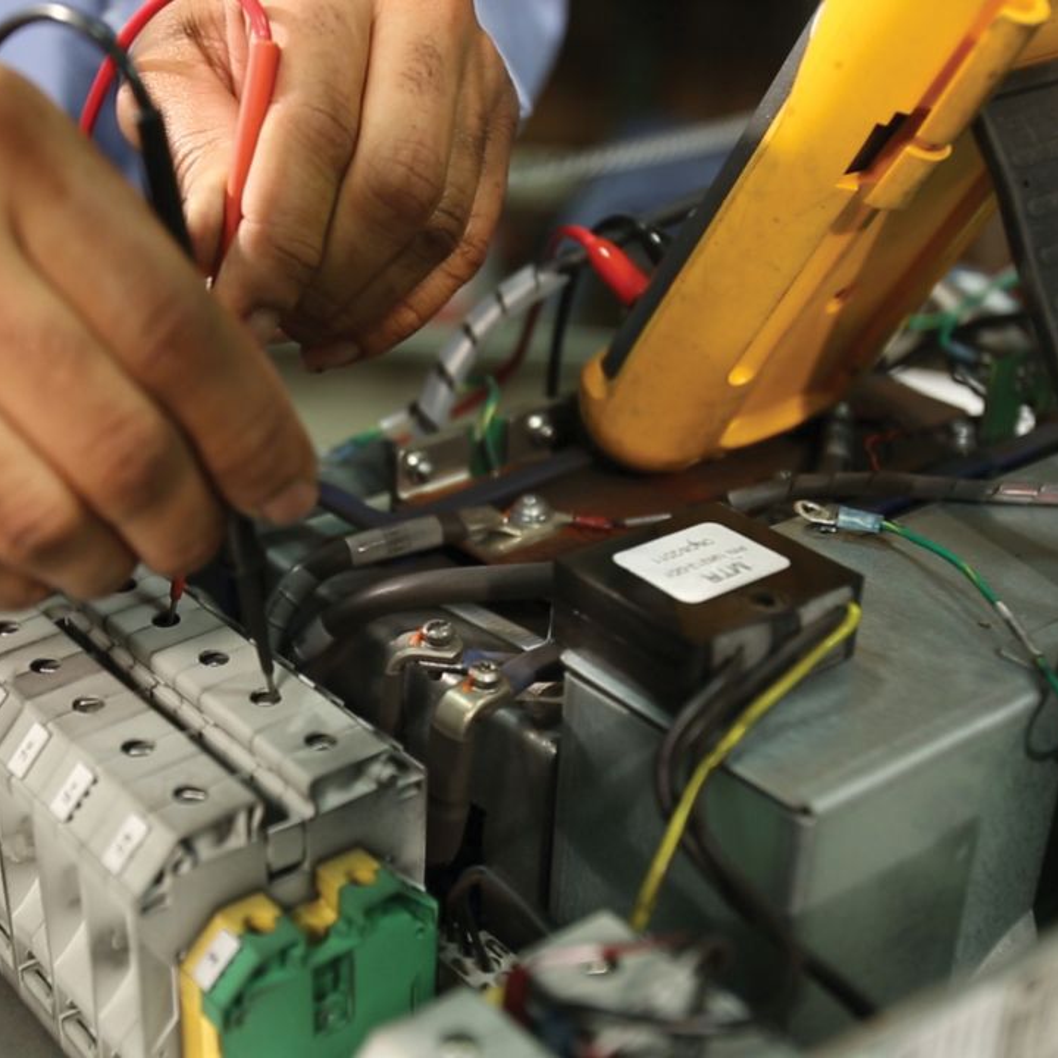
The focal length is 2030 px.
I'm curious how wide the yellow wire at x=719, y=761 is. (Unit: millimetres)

It measures about 4 mm.

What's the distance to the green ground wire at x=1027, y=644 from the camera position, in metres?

It's about 0.47 m away.

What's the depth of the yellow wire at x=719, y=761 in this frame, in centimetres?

It's about 43 cm away.

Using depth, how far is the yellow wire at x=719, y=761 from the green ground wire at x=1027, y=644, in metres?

Around 0.09 m.

